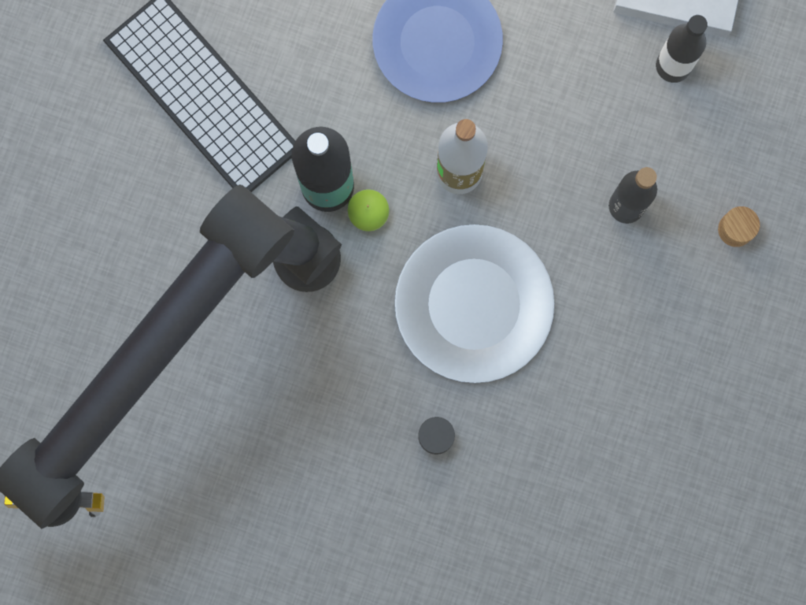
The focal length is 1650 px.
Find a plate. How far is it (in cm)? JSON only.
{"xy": [438, 46], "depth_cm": 275.9}
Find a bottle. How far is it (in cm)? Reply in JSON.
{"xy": [461, 157], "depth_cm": 251.6}
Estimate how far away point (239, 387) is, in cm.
268.8
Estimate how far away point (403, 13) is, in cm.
276.2
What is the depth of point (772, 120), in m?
2.75
